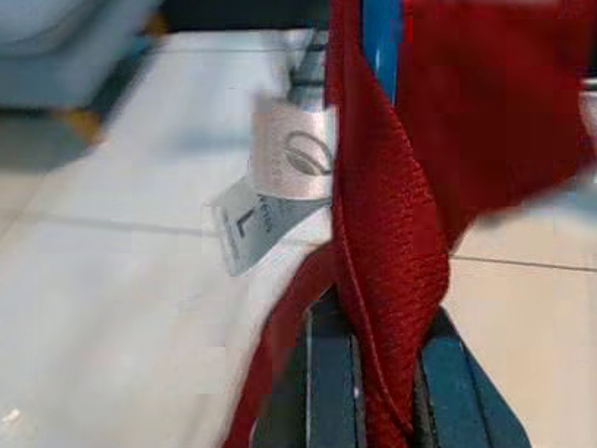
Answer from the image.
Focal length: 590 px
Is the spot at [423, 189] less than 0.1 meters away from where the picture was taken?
Yes
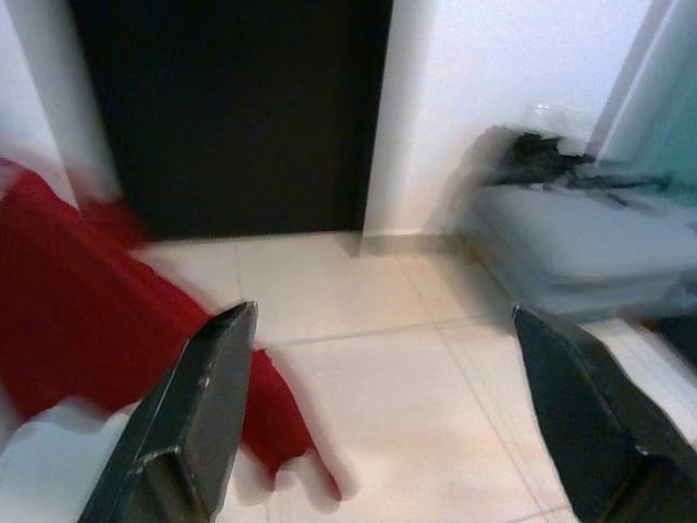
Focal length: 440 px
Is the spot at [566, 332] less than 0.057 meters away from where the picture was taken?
No
